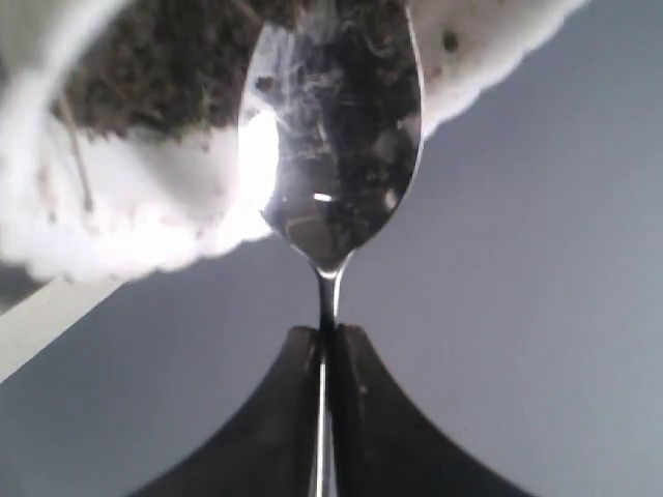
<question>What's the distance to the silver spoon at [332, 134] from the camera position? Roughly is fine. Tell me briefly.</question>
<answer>Along the camera's viewing axis, the silver spoon at [332, 134] is 0.11 m out.</answer>
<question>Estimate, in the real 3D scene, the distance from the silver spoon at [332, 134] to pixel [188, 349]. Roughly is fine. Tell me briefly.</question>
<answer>Measured in 3D, the distance from the silver spoon at [332, 134] to pixel [188, 349] is 0.44 m.</answer>
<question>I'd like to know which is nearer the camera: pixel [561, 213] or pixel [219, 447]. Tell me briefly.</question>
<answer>The nearer to the camera, of pixel [561, 213] and pixel [219, 447], is pixel [219, 447].</answer>
